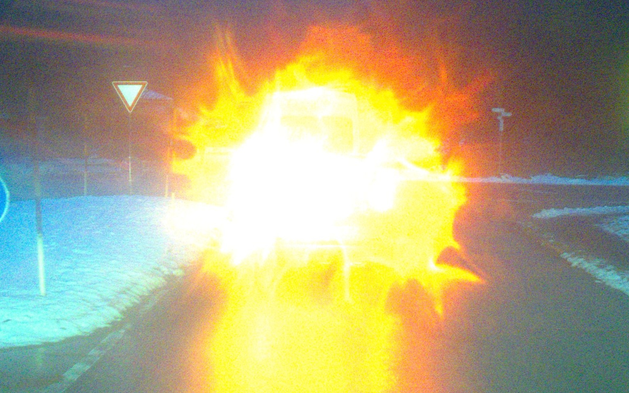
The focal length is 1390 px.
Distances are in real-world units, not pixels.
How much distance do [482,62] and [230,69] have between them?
3648 centimetres

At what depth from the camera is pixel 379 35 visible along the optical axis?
71.2 m

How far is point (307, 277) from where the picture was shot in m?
15.9

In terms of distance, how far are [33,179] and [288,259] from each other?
4.49 meters

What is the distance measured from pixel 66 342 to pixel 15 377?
210cm

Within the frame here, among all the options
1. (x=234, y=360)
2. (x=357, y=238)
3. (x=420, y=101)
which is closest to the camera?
(x=234, y=360)

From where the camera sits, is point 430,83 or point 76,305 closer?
point 76,305

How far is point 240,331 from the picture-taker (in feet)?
39.8

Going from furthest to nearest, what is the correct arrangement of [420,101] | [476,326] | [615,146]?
[420,101], [615,146], [476,326]

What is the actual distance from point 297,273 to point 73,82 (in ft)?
60.0

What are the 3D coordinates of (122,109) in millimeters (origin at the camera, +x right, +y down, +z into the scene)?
(-4569, -2053, 33110)

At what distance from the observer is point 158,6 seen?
32901 millimetres

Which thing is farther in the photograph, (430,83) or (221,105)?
(430,83)

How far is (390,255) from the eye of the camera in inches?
620

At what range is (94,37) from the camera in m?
32.9

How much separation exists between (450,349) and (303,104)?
17.1 m

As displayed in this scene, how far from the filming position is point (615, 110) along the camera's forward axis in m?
24.6

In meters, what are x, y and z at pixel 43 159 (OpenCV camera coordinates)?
(-2.33, -0.31, 11.99)

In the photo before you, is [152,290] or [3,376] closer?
[3,376]

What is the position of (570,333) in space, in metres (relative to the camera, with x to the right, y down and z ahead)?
(2.31, 1.22, 12.42)

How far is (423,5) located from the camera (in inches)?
2800

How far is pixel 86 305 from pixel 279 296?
3881 mm

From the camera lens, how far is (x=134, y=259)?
55.6 feet
